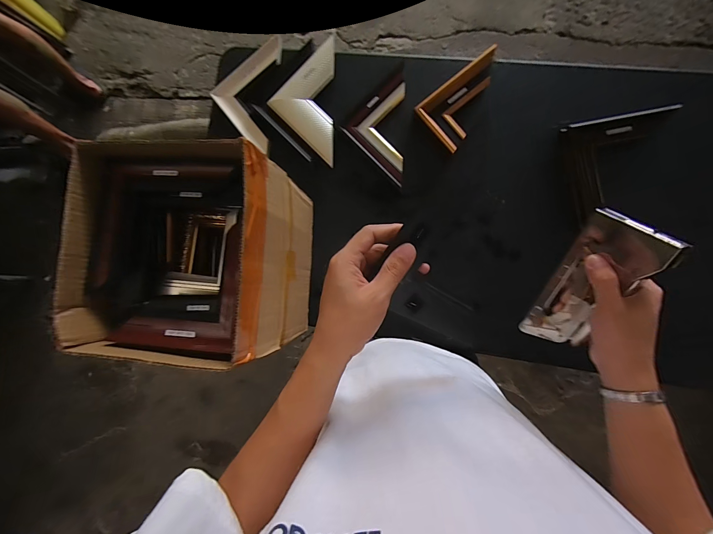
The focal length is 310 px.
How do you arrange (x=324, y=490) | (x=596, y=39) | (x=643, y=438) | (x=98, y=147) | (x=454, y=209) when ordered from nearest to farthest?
(x=324, y=490) < (x=643, y=438) < (x=98, y=147) < (x=454, y=209) < (x=596, y=39)

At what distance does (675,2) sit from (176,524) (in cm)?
224.2

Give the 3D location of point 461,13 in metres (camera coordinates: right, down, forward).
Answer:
(0.467, -1.125, 1.371)

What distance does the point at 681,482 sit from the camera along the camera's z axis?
283 millimetres

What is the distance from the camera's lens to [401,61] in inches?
24.78

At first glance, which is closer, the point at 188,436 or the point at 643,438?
the point at 643,438

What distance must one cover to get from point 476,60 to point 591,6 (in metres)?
1.24

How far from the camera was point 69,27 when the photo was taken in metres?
1.58

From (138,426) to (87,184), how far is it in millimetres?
1470

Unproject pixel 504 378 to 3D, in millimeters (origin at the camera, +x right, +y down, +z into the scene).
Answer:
(615, 464, 1283)

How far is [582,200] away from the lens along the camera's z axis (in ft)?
1.91

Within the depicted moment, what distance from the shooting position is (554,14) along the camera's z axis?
1.32 metres

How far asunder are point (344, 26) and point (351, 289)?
164.7cm

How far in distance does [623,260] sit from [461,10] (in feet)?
4.79

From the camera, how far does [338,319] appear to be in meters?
0.27

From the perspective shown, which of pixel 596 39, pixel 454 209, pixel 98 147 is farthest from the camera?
pixel 596 39

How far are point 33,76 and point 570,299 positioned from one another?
229.4 cm

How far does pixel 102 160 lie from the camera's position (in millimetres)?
426

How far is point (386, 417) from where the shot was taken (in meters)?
0.33

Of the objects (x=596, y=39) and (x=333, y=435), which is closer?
(x=333, y=435)

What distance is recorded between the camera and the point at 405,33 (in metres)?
1.38

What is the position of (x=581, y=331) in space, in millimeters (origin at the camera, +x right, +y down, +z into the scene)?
(256, 74, 351)

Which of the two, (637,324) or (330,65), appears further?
(330,65)
